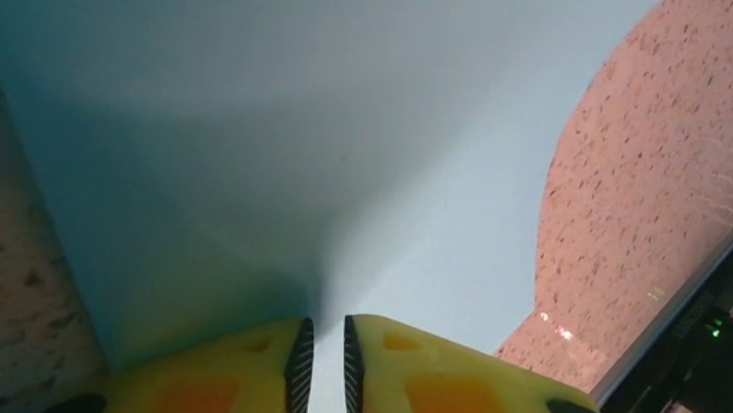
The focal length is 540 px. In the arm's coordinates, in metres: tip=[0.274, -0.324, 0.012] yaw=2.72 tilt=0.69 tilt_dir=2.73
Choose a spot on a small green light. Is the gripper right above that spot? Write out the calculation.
Small green light: pixel (717, 332)
Spot straight below the gripper: (315, 332)
Gap right in the picture ≈ 0.291 m
Gap up in the picture ≈ -0.175 m
Picture right, in the arm's axes = (cos(yaw), sin(yaw)) = (cos(2.72), sin(2.72)) = (-0.912, 0.409)
Picture up, in the arm's axes = (-sin(yaw), cos(yaw)) = (-0.409, -0.912)
Move = gap right × picture right + gap up × picture up = 0.291 × (-0.912, 0.409) + (-0.175) × (-0.409, -0.912) = (-0.194, 0.279) m
Goal = tip + move = (0.274, -0.324) + (-0.194, 0.279) = (0.080, -0.045) m
Distance to move = √((-0.194)² + 0.279²) = 0.340 m
Lined up (within 0.02 m)? 0.340 ≥ 0.02, so no
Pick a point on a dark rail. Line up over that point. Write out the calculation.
Dark rail: pixel (689, 377)
Spot straight below the gripper: (315, 332)
Gap right in the picture ≈ 0.267 m
Gap up in the picture ≈ -0.196 m
Picture right, in the arm's axes = (cos(yaw), sin(yaw)) = (cos(2.72), sin(2.72)) = (-0.912, 0.409)
Picture up, in the arm's axes = (-sin(yaw), cos(yaw)) = (-0.409, -0.912)
Move = gap right × picture right + gap up × picture up = 0.267 × (-0.912, 0.409) + (-0.196) × (-0.409, -0.912) = (-0.163, 0.288) m
Goal = tip + move = (0.274, -0.324) + (-0.163, 0.288) = (0.111, -0.036) m
Distance to move = √((-0.163)² + 0.288²) = 0.331 m
Lined up already (within 0.02 m)? 0.331 ≥ 0.02, so no
